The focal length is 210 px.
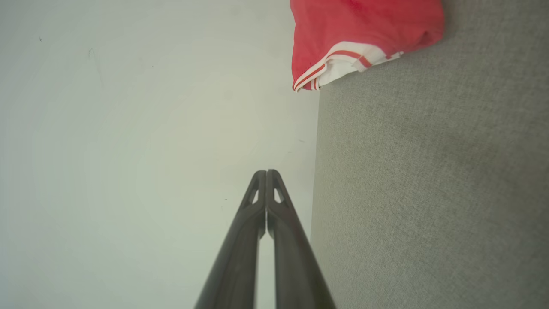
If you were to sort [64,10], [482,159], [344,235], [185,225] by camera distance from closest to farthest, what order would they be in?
[482,159], [344,235], [64,10], [185,225]

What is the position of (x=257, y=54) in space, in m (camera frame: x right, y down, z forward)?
(-0.040, -0.286, 0.517)

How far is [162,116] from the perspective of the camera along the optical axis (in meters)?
0.554

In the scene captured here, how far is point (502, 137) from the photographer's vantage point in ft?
0.335

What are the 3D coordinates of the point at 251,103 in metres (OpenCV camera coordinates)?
(-0.060, -0.178, 0.557)

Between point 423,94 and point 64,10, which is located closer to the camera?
point 423,94

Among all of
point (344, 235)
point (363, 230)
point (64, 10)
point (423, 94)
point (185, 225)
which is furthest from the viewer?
point (185, 225)

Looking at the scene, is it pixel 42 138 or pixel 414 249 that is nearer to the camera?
pixel 414 249

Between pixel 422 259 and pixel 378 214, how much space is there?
59mm

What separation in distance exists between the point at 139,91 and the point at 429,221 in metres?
0.638

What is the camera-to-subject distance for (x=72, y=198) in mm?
616

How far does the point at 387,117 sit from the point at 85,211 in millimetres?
844

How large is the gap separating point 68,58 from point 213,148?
0.392 meters

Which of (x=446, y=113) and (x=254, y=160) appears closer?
(x=446, y=113)

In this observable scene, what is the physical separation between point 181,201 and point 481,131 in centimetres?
67.3

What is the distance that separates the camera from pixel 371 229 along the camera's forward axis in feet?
0.728

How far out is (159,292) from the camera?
745mm

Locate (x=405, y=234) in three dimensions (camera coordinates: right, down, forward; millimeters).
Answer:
(109, 53, 174)

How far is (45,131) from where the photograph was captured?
51.0 cm

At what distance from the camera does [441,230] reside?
0.139 metres

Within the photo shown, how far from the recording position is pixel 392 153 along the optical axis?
0.184 m

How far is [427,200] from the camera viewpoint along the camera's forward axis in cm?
15.0

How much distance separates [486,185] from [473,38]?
0.083 meters
